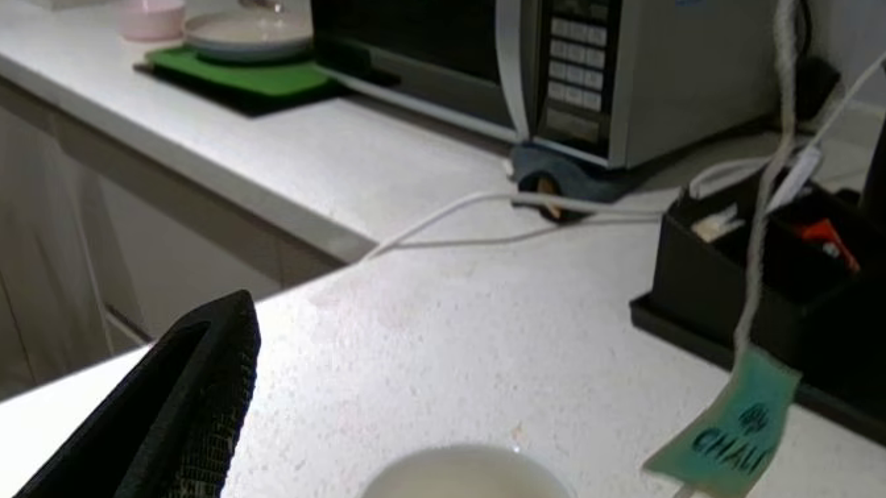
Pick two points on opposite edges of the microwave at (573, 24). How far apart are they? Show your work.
Actual size ≈ 49.8 cm
Endpoints: (314, 24), (770, 24)
Apparent size = 770 − 314 = 456 px
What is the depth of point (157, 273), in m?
1.154
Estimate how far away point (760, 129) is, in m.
0.951
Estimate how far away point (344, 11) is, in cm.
94.0
